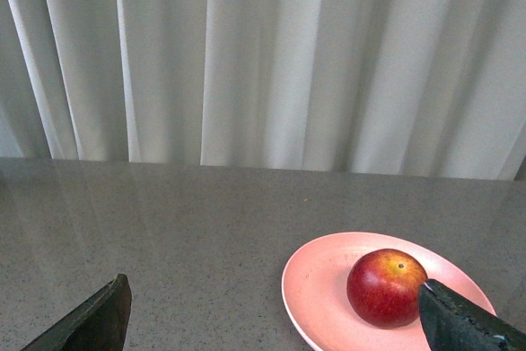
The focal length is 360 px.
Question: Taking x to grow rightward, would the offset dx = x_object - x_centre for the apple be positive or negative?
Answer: Positive

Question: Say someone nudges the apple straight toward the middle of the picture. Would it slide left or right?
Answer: Left

